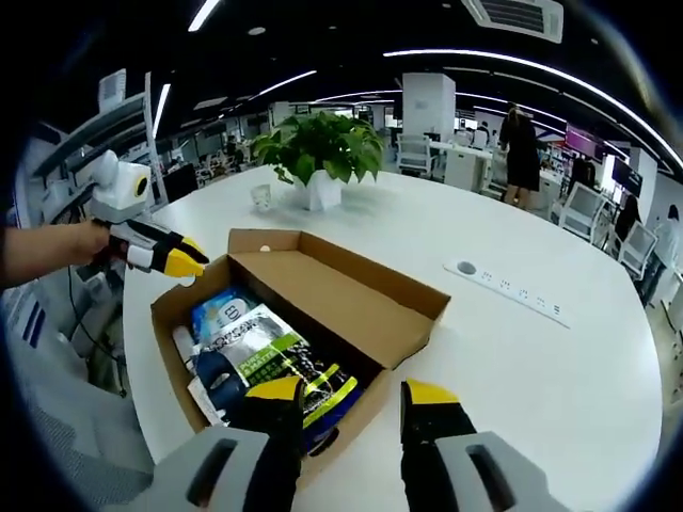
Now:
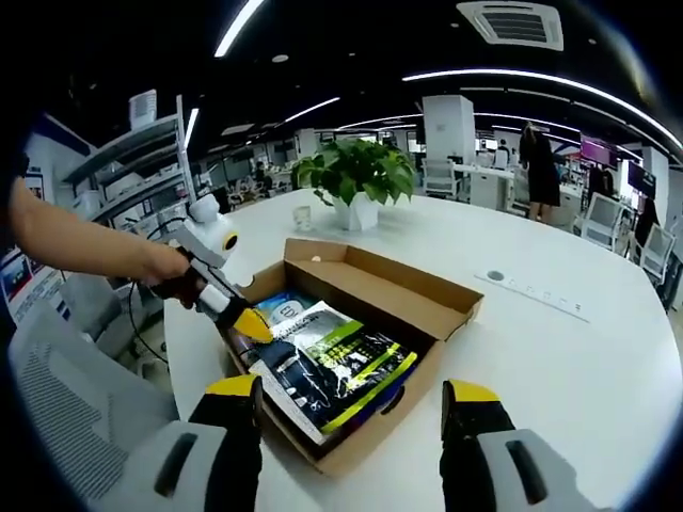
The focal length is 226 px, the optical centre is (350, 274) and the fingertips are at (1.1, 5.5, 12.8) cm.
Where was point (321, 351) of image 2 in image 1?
[253, 368]
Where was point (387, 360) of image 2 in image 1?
[325, 383]
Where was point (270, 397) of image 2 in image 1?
[207, 418]
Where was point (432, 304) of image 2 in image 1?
[392, 305]
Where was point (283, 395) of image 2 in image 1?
[215, 417]
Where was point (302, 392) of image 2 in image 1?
[232, 414]
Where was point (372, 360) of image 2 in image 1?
[307, 382]
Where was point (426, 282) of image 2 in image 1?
[386, 279]
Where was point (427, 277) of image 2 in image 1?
[387, 274]
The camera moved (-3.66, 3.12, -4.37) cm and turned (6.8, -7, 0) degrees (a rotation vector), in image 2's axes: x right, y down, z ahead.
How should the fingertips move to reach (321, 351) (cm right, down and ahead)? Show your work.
In image 1: (253, 368)
Lens distortion: too large to triangulate
Estimated depth ≈ 23.0 cm
Right of the camera ≈ -3.1 cm
Down from the camera ≈ 8.2 cm
Offset = (right, down, depth) − fingertips = (-3.1, 8.2, 23.0) − (1.1, 5.5, 12.8) = (-4.2, 2.7, 10.2) cm
Between the fingers? no
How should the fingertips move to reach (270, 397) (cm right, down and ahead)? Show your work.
In image 1: (207, 418)
Lens distortion: too large to triangulate
Estimated depth ≈ 19.1 cm
Right of the camera ≈ -8.0 cm
Down from the camera ≈ 12.2 cm
Offset = (right, down, depth) − fingertips = (-8.0, 12.2, 19.1) − (1.1, 5.5, 12.8) = (-9.1, 6.7, 6.3) cm
Between the fingers? no
